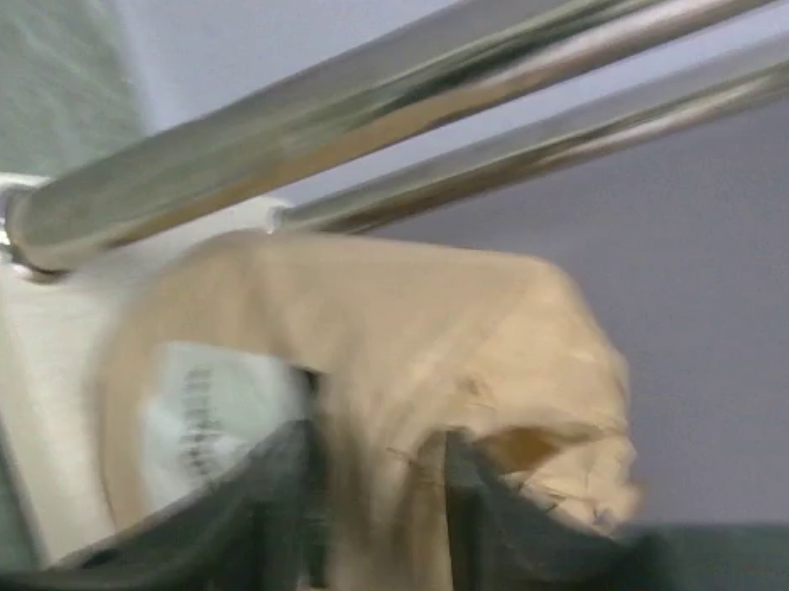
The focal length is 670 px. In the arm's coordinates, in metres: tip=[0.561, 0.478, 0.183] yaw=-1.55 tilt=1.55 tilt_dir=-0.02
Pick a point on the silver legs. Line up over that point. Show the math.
Silver legs: pixel (357, 98)
Where the gripper would land: (389, 429)
Error right in the image ≈ -0.043 m
Error up in the image ≈ 0.062 m
Image right, in the arm's axes = (cos(yaw), sin(yaw)) = (cos(-1.55), sin(-1.55)) = (0.021, -1.000)
Image up, in the arm's axes = (-sin(yaw), cos(yaw)) = (1.000, 0.021)
Move = error right × image right + error up × image up = -0.043 × (0.021, -1.000) + 0.062 × (1.000, 0.021) = (0.061, 0.044) m
New position = tip + move = (0.561, 0.478) + (0.061, 0.044) = (0.622, 0.522) m
Length of the move = √(0.061² + 0.044²) = 0.075 m
Already lined up (within 0.02 m)? 0.075 ≥ 0.02, so no
